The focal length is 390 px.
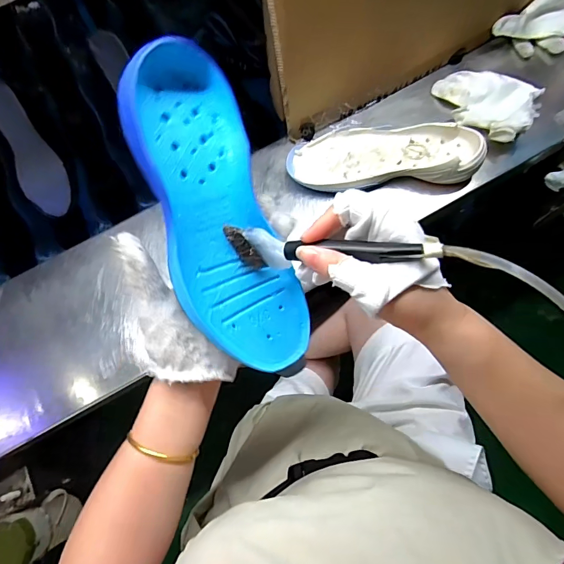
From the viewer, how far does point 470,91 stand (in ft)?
2.02

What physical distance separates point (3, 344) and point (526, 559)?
0.67 metres

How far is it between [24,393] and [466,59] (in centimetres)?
88.8

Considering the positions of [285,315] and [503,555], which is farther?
[285,315]

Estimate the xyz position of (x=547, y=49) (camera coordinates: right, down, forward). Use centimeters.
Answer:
(45.4, -39.8, 66.3)

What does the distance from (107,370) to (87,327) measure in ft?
0.23

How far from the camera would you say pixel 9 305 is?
595 millimetres

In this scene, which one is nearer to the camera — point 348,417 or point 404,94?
point 348,417

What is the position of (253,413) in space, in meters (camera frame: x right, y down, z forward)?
(-0.038, 0.177, 0.521)

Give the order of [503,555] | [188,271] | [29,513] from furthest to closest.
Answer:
[29,513] → [188,271] → [503,555]

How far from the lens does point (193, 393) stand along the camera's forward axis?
0.33 meters

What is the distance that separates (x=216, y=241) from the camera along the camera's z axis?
0.32 m

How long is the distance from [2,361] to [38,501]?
0.714 ft

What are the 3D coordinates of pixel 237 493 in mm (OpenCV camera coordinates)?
(-47, 223, 408)

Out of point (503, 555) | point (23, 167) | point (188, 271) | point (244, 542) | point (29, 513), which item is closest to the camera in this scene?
point (503, 555)

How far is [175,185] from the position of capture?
0.29 metres

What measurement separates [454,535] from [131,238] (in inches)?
11.15

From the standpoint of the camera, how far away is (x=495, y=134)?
23.16 inches

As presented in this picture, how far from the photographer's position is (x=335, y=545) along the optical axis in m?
0.22

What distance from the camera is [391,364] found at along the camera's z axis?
56.7 cm

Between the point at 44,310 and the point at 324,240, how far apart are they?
1.638ft

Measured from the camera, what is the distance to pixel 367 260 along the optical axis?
0.27 m

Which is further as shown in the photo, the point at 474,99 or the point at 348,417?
the point at 474,99
